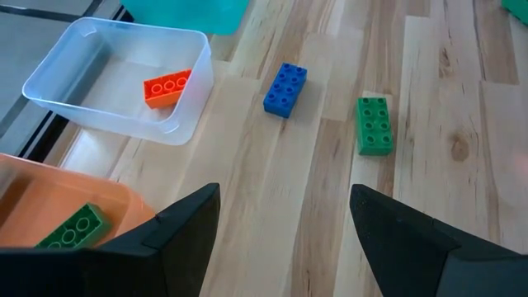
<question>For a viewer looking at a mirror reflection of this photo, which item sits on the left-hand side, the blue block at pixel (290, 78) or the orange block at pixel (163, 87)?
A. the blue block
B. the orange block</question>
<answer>A. the blue block</answer>
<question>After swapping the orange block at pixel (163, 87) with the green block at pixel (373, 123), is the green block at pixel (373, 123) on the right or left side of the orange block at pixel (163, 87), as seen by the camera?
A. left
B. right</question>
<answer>A. left</answer>
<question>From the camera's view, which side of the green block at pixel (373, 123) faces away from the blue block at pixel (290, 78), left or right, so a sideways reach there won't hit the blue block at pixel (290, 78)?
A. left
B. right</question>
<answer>B. right</answer>
